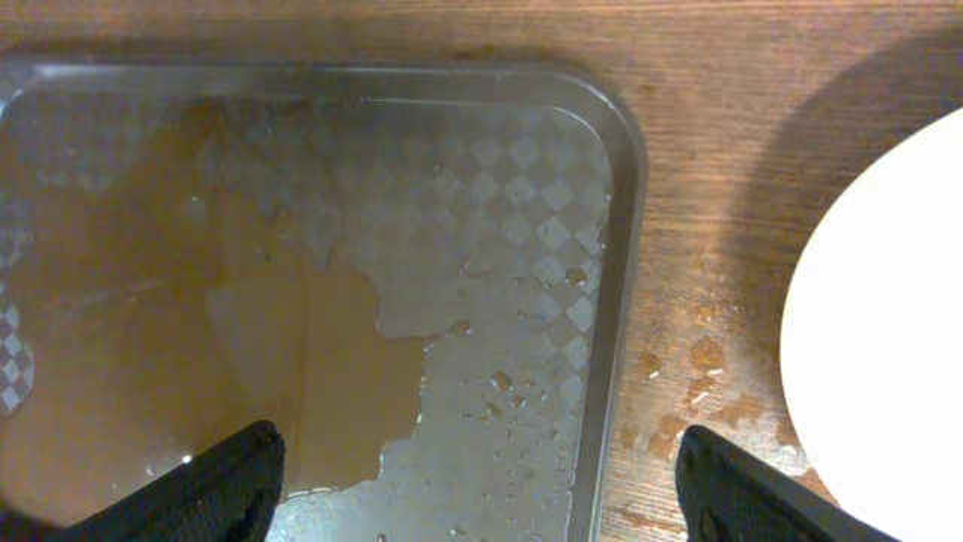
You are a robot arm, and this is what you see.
- L/R offset to the white plate at (896,324) from the tips? Report lengths in mm. No need to be exact.
- right 164 mm
- If we only count the gripper's forward direction, how far is the white plate at (896,324) from the fingertips? Report lengths in mm. No need to be exact.
- 93 mm
